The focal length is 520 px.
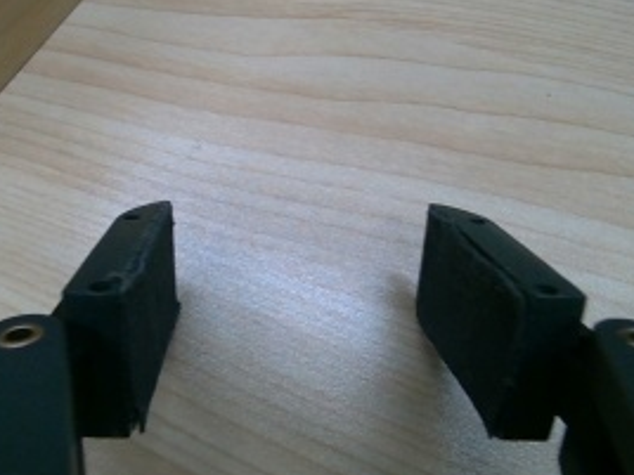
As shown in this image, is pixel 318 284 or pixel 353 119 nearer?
pixel 318 284

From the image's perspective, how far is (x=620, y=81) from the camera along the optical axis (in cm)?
15.0

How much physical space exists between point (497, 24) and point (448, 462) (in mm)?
124

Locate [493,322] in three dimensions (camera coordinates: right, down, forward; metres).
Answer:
(0.024, 0.011, 0.073)

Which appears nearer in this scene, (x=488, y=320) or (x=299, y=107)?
(x=488, y=320)

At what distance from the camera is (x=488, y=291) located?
0.074 m

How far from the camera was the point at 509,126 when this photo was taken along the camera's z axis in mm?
138

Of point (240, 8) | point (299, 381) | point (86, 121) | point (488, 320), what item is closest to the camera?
point (488, 320)

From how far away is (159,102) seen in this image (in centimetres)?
13.0

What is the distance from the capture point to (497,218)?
0.123 metres

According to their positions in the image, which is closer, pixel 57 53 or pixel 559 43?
pixel 57 53

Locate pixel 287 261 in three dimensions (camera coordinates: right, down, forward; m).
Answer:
(-0.007, 0.005, 0.112)

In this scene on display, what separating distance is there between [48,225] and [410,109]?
94mm

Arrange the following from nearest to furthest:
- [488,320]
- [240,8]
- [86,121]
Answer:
[488,320] < [86,121] < [240,8]

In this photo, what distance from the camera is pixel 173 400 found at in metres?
0.096

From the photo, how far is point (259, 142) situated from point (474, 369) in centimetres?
7.5

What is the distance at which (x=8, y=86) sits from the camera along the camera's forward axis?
128 mm

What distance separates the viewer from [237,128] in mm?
129

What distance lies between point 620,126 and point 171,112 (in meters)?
0.116

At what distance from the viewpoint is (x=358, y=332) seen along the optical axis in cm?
10.6

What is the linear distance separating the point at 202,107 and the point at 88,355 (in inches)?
3.28

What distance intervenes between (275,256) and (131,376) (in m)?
0.051

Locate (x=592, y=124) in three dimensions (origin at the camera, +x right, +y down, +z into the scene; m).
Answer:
(0.071, -0.030, 0.141)
